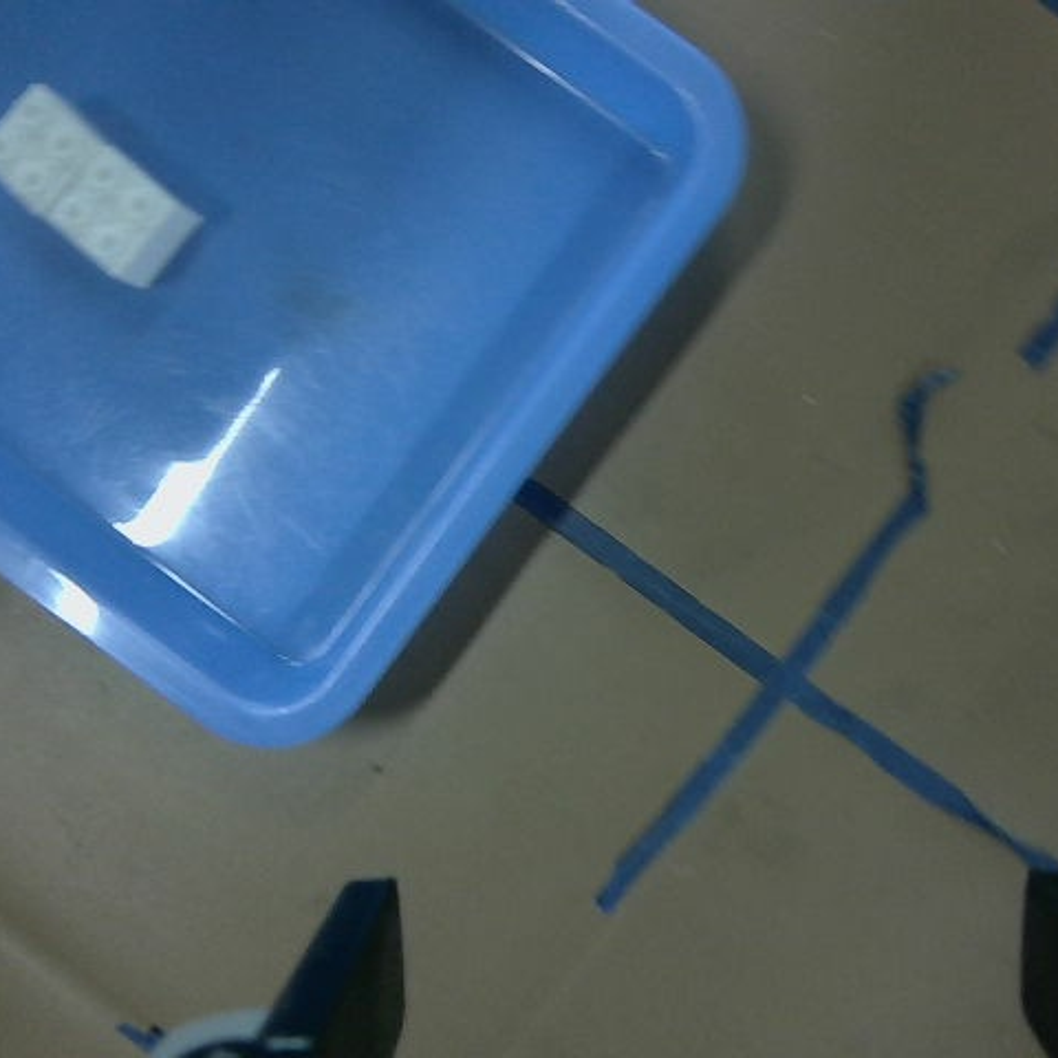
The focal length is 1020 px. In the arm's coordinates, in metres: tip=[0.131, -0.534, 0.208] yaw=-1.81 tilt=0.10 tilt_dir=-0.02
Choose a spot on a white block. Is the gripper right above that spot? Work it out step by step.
White block: at (40, 153)
Going straight down, the gripper lands at: (679, 691)
Offset right in the picture ~ -0.218 m
Offset up in the picture ~ 0.193 m
Picture right, in the arm's axes = (cos(yaw), sin(yaw)) = (cos(-1.81), sin(-1.81)) = (-0.237, -0.972)
Picture up, in the arm's axes = (-sin(yaw), cos(yaw)) = (0.972, -0.237)
Move = offset right * picture right + offset up * picture up = -0.218 * (-0.237, -0.972) + 0.193 * (0.972, -0.237) = (0.239, 0.166) m
Target = tip + move = (0.131, -0.534) + (0.239, 0.166) = (0.370, -0.368) m
Distance to move = sqrt(0.239**2 + 0.166**2) = 0.291 m
Lined up (within 0.02 m)? 0.291 >= 0.02, so no
